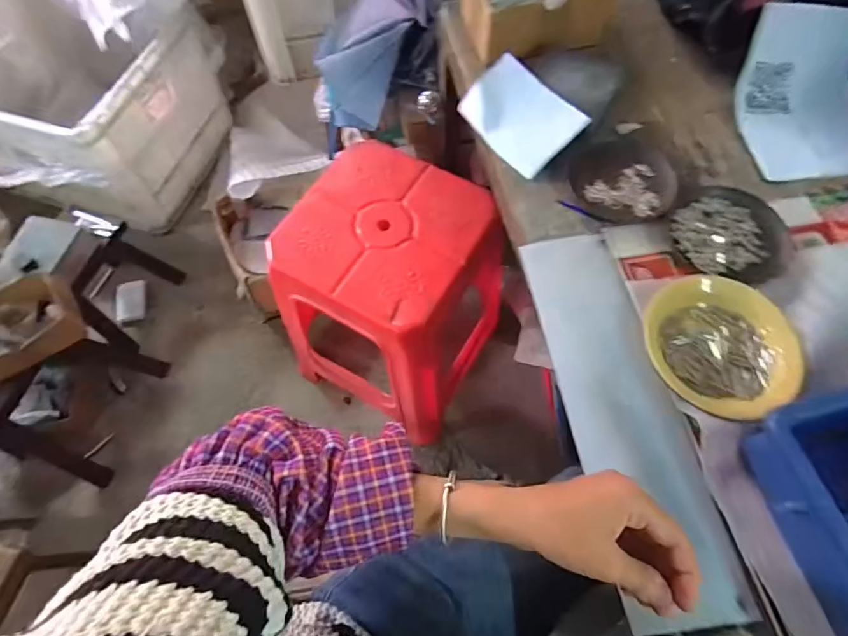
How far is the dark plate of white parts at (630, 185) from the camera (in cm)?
50.1
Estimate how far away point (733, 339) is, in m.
0.416
